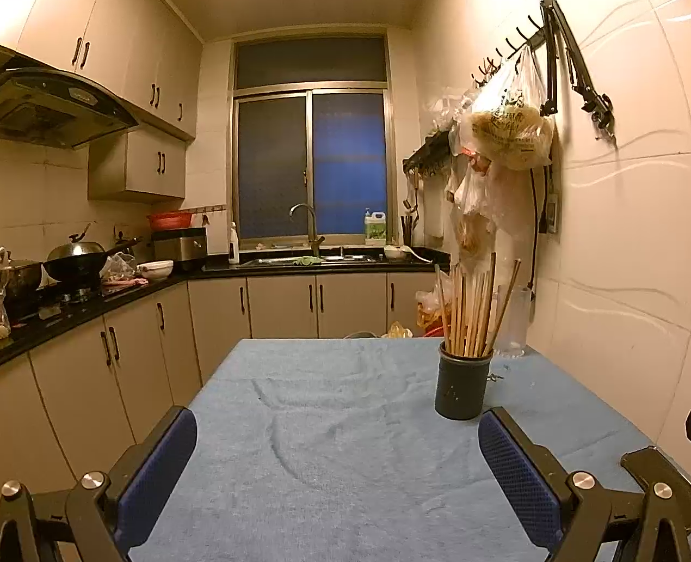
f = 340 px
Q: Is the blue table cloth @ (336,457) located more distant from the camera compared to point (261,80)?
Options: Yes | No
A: No
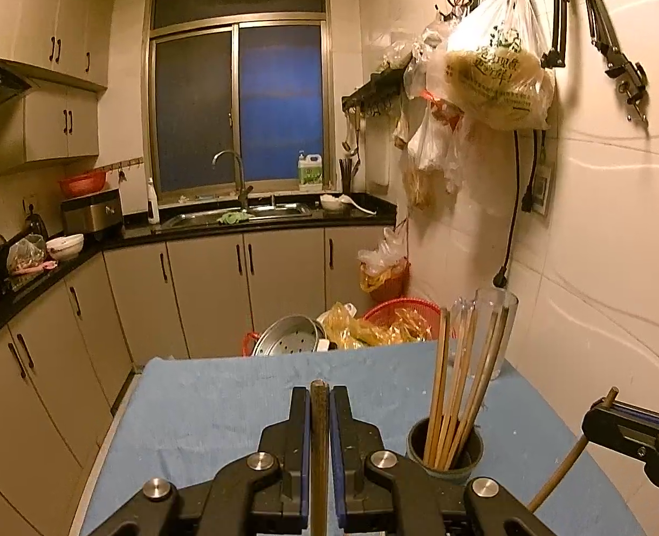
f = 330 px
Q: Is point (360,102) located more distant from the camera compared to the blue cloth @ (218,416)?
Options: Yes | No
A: Yes
